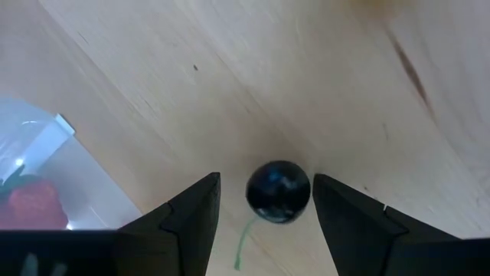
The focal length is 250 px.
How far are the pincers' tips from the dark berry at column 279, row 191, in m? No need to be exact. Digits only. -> 0.02
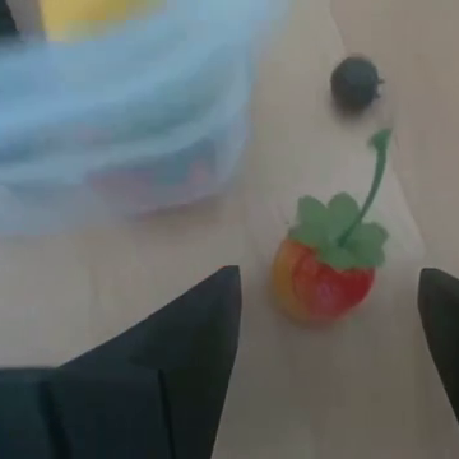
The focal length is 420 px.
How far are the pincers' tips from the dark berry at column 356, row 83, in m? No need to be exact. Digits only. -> 0.07
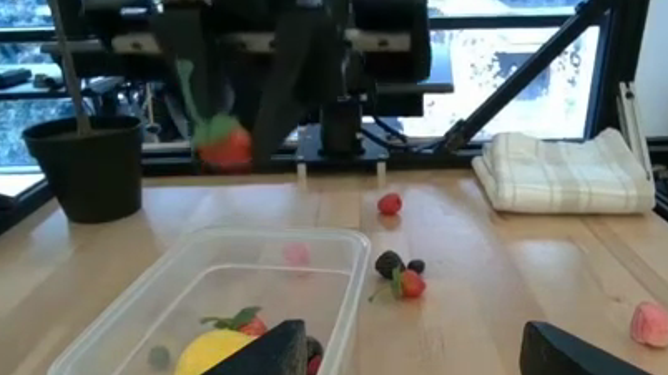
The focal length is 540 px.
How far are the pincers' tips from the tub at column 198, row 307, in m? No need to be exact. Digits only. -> 0.28
